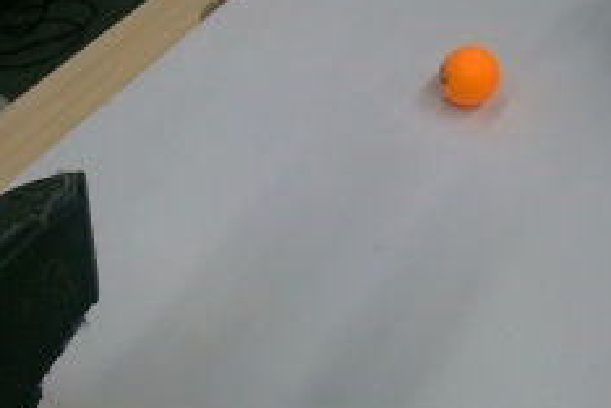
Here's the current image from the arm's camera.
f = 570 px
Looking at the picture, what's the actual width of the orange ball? My estimate is 1.5 in.
